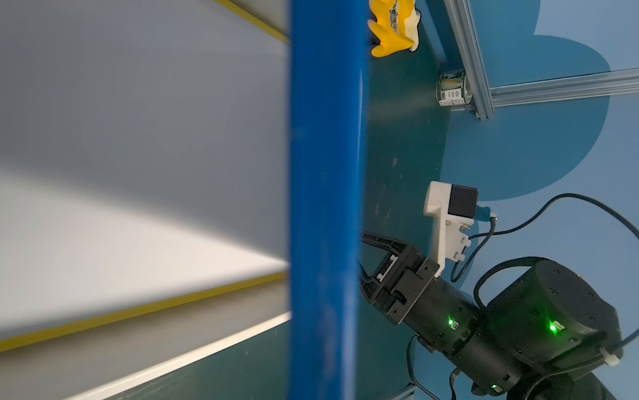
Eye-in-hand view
- Determine whether the spot at x=632, y=170 is positioned farther from the camera than the yellow-edged board at x=70, y=146. (Y/N)
- Y
- what is distance of the spot at x=6, y=265 to the camera
In meters, please. No need to be exact.
- 0.17 meters
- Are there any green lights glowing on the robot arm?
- Yes, a few.
- Compare the depth of the spot at x=225, y=235 and the spot at x=432, y=169; which is closer to the camera?
- the spot at x=225, y=235
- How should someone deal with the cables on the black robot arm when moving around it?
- Keep the cables slack and clear of the joints so they don't snag or get pulled loose.
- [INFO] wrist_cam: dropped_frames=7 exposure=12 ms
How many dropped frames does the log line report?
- The log reports 7 dropped frames.
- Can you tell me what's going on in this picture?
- A black robot arm with green lights reaches over a dark green surface, with a blue bar and a large pale panel with yellow edging close to the camera.
